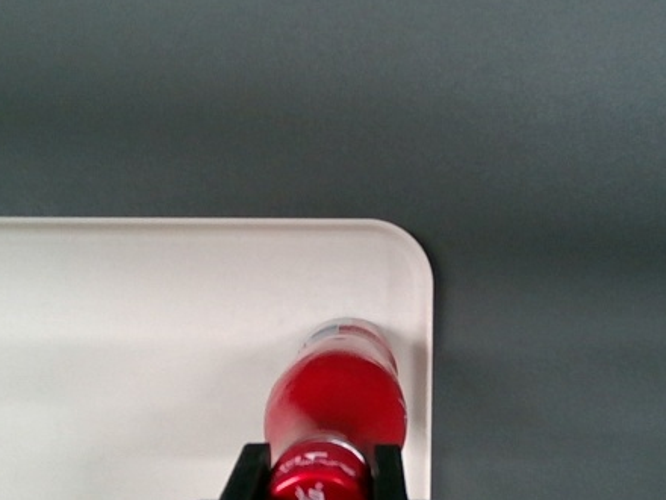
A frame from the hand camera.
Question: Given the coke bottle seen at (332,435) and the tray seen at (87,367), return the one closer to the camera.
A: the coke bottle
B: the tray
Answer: A: the coke bottle

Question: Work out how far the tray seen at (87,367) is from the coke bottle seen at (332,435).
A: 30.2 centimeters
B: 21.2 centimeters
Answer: B: 21.2 centimeters

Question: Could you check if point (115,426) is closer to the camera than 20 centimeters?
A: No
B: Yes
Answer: A: No

